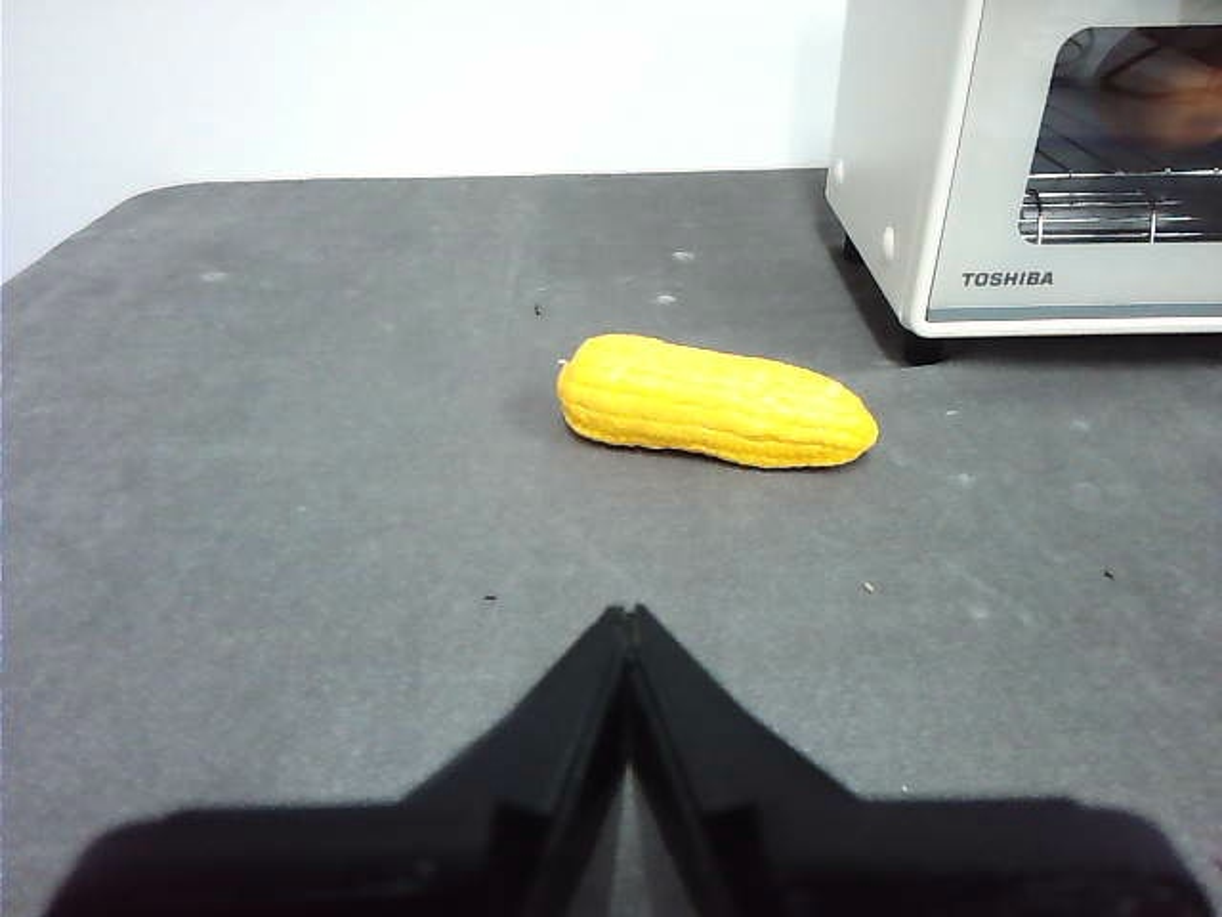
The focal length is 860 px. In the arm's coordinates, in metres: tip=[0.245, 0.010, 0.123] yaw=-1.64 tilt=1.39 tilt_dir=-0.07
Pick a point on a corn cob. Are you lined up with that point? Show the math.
Corn cob: at (716, 402)
Where the gripper would land if lowered straight down: below the picture
Error right in the picture ≈ 0.037 m
Error up in the picture ≈ 0.223 m
Picture right, in the arm's axes = (cos(yaw), sin(yaw)) = (cos(-1.64), sin(-1.64)) = (-0.069, -0.998)
Picture up, in the arm's axes = (-sin(yaw), cos(yaw)) = (0.998, -0.069)
Move = error right × picture right + error up × picture up = 0.037 × (-0.069, -0.998) + 0.223 × (0.998, -0.069) = (0.220, -0.052) m
New position = tip + move = (0.245, 0.010) + (0.220, -0.052) = (0.465, -0.042) m
Length of the move = √(0.220² + (-0.052)²) = 0.226 m
Lined up (within 0.02 m)? 0.226 ≥ 0.02, so no
